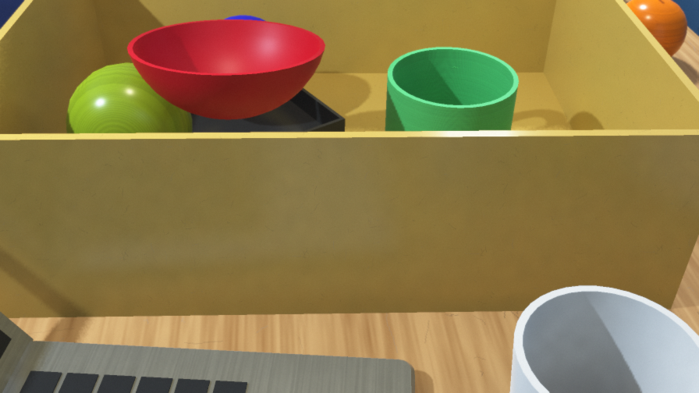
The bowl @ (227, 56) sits fifty centimetres from the camera.
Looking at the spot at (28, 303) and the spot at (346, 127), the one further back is the spot at (346, 127).
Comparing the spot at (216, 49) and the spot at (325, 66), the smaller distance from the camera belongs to the spot at (216, 49).
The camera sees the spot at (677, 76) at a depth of forty-one centimetres.
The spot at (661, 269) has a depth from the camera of forty-two centimetres.
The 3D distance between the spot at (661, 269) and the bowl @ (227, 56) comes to thirty centimetres.
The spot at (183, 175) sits thirty-seven centimetres from the camera.
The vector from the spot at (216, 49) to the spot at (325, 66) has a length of eighteen centimetres.
